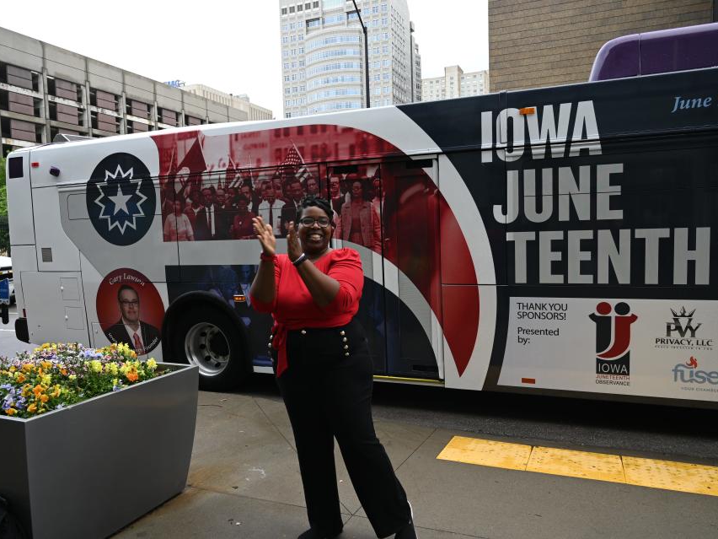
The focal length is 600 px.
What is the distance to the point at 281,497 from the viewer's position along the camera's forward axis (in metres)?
3.86

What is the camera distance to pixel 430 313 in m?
5.58

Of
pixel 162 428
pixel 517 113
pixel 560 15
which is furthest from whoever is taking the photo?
pixel 560 15

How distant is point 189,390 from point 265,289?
4.50 ft

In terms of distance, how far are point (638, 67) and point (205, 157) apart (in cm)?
437

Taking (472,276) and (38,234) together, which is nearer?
(472,276)

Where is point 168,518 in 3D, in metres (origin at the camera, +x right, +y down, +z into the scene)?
(-1.14, 1.49, 3.56)

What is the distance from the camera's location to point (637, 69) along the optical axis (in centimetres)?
537

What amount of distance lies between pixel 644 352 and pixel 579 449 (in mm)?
956

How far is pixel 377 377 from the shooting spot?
5807 mm

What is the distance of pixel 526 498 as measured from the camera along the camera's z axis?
3.78m

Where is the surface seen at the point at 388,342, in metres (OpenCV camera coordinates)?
(0.29, 0.71, 5.77)

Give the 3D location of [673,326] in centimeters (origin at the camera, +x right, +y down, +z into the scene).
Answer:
(250, 46, 478)

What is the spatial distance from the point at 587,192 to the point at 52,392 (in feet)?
13.7

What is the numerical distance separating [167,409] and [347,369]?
137 centimetres

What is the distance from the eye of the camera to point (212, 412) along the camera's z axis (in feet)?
19.2

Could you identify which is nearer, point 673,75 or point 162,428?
point 162,428

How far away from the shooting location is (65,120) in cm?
5850

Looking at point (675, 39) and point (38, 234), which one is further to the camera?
point (38, 234)

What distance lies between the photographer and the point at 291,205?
6099mm

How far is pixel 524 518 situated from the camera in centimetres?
353

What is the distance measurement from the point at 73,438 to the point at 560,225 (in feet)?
12.9

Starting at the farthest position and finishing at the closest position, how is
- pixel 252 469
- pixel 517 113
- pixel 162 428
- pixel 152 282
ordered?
pixel 152 282 → pixel 517 113 → pixel 252 469 → pixel 162 428
